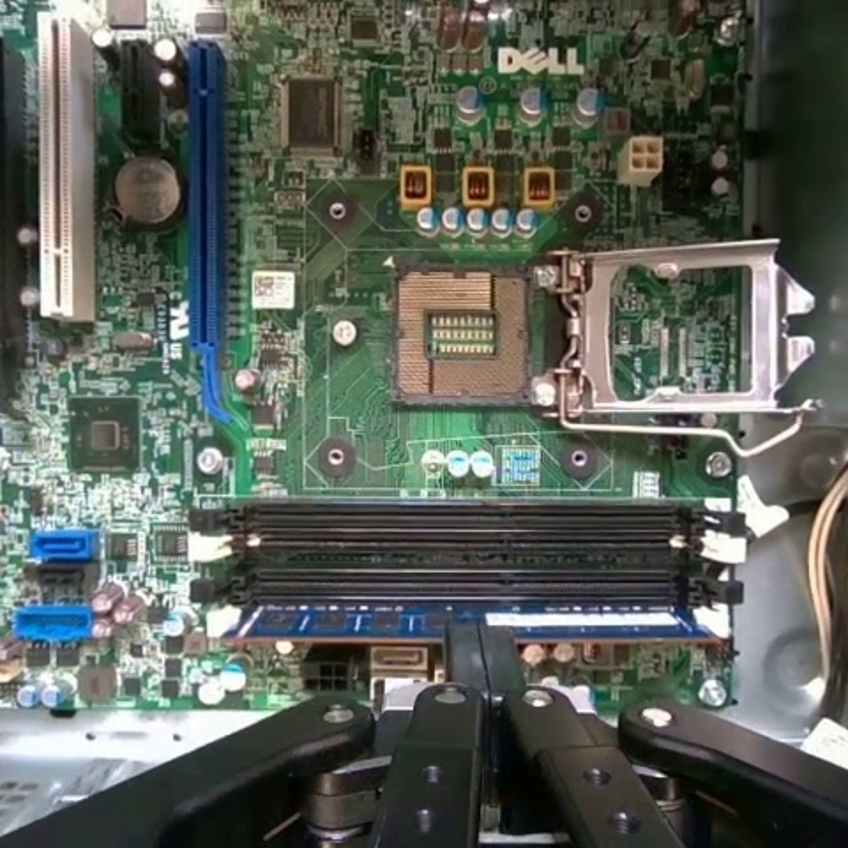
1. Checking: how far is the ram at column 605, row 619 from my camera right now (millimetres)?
Estimated at 199mm.
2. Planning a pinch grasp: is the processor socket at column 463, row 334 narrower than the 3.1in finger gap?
Yes.
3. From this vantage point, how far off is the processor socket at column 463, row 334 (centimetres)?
The depth is 21.4cm.
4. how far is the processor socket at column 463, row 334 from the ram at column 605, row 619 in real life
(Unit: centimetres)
About 9.3cm apart.
